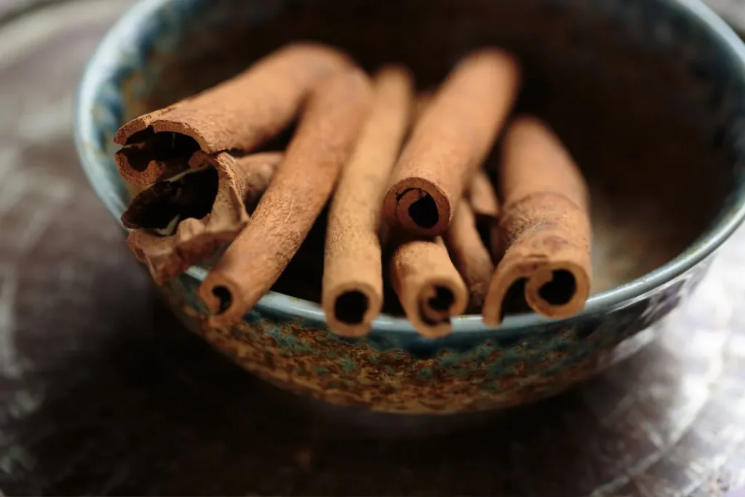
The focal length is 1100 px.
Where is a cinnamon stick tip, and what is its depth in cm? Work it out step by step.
Position in the image: (539, 291)
Endpoints: (485, 301), (589, 283)
Apparent span = √((589 - 485)² + (301 - 283)²) = 106 px
Physical span ≈ 2.0 cm
Distance from the camera = focal length · physical span / apparent span = 1100 · 2.0 / 106 = 20.8 cm
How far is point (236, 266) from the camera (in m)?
0.21
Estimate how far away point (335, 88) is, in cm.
27.7
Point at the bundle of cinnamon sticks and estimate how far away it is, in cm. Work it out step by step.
Position in the image: (364, 191)
Endpoints: (118, 165), (588, 214)
Apparent span = √((588 - 118)² + (214 - 165)²) = 473 px
Physical span ≈ 9.9 cm
Distance from the camera = focal length · physical span / apparent span = 1100 · 9.9 / 473 = 23.0 cm
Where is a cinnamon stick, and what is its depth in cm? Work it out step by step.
Position in the image: (364, 210)
Endpoints: (339, 333), (393, 67)
Apparent span = √((393 - 339)² + (333 - 67)²) = 271 px
Physical span ≈ 5.7 cm
Distance from the camera = focal length · physical span / apparent span = 1100 · 5.7 / 271 = 23.1 cm
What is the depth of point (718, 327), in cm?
28.4
